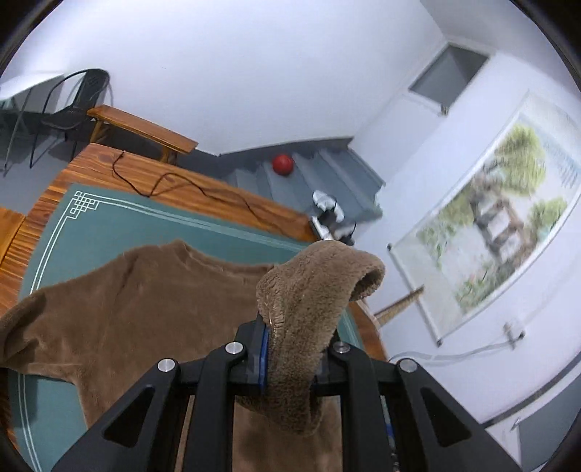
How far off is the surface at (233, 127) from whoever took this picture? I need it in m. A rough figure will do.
1.64
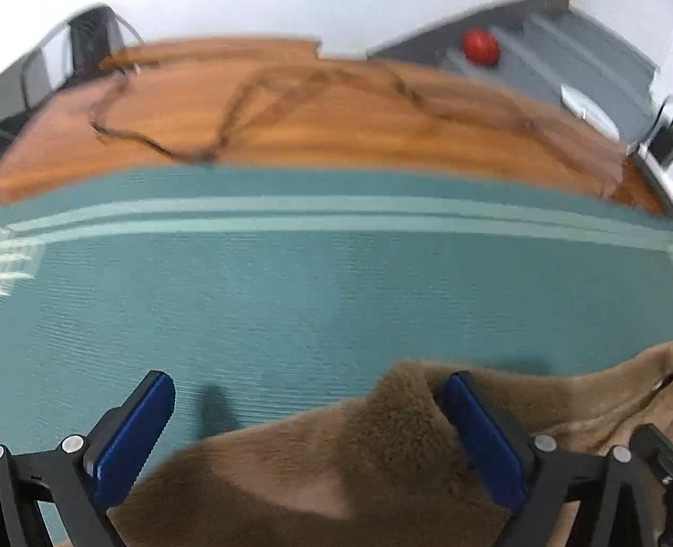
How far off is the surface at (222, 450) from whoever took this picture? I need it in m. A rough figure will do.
0.10
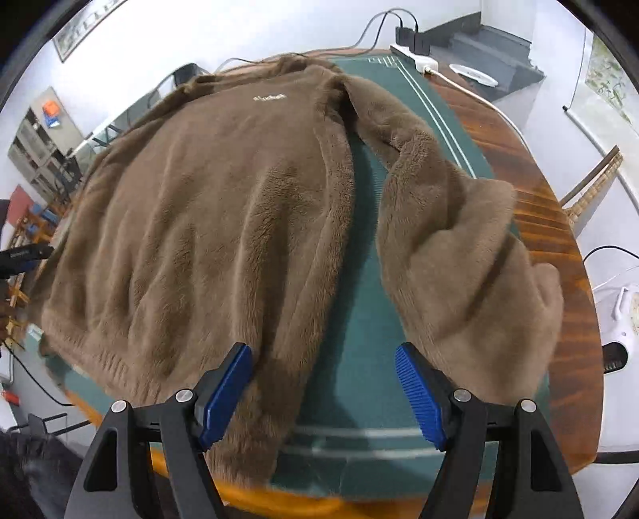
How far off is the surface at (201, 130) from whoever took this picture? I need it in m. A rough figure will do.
0.28
